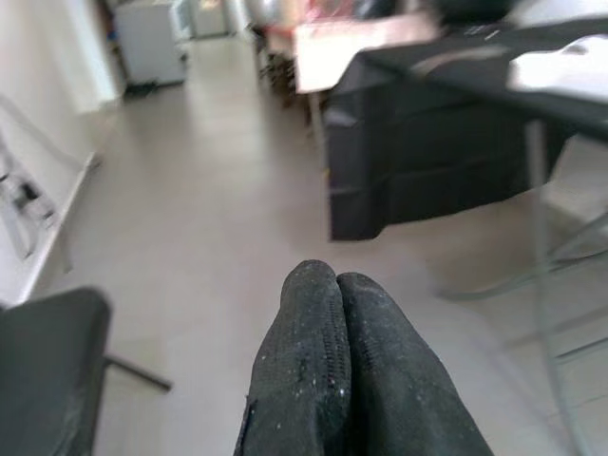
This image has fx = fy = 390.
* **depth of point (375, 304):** 7.7 cm
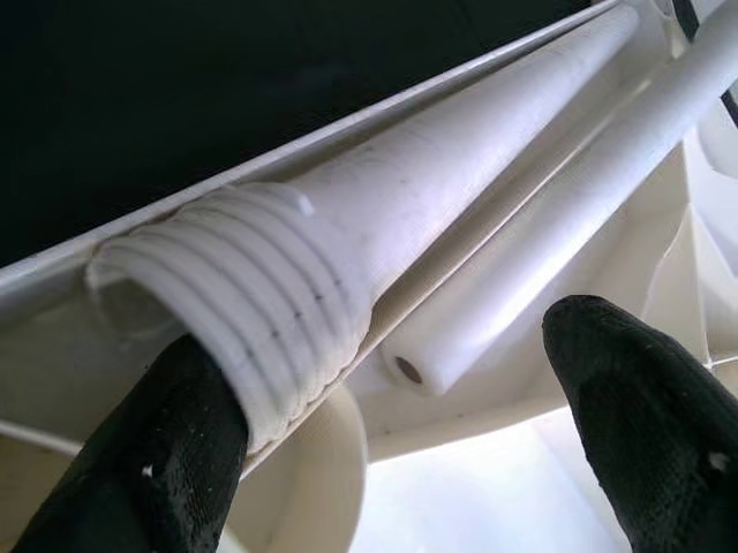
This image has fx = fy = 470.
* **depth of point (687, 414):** 6.6 cm
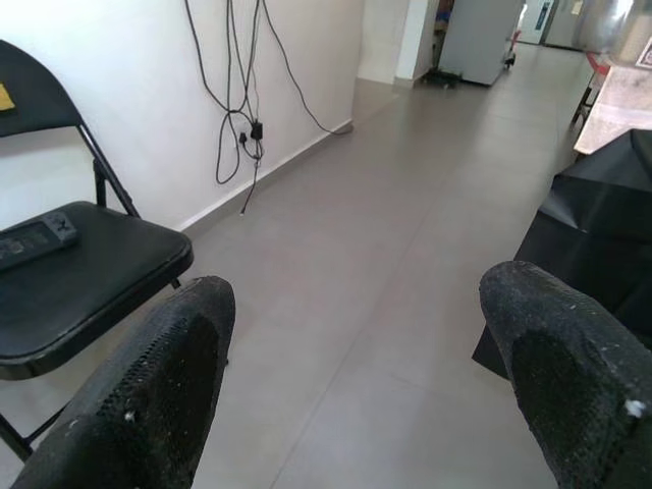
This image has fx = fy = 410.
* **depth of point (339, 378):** 98.0 cm
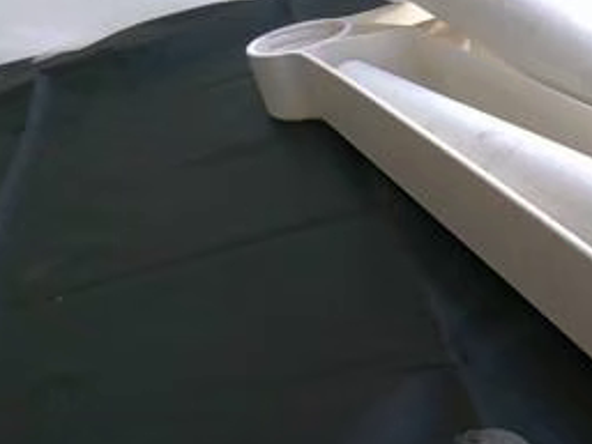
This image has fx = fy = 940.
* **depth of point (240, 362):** 30.3 cm
